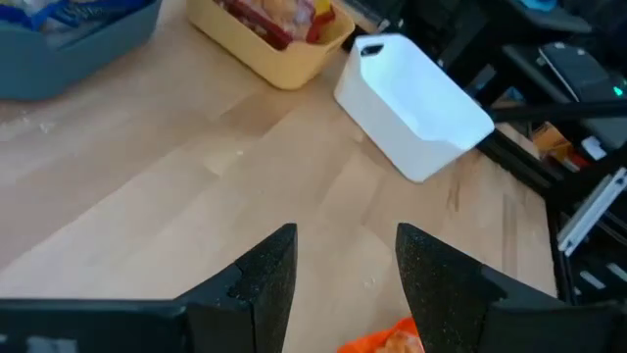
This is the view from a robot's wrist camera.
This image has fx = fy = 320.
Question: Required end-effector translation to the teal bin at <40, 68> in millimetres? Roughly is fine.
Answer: left 219 mm, up 54 mm and forward 154 mm

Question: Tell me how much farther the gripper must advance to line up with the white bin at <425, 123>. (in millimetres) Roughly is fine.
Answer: 384 mm

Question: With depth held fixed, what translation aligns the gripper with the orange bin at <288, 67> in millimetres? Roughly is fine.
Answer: left 46 mm and up 53 mm

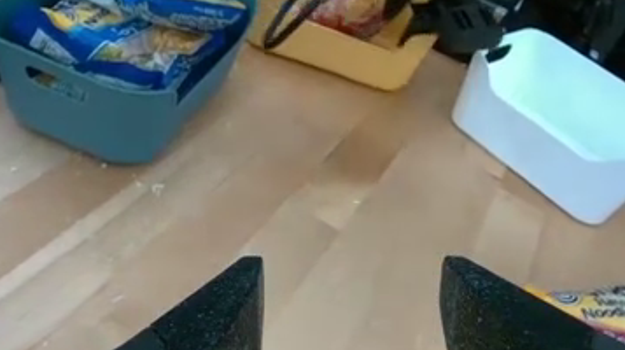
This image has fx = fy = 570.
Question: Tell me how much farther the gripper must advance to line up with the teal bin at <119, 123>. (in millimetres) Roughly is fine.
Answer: 284 mm

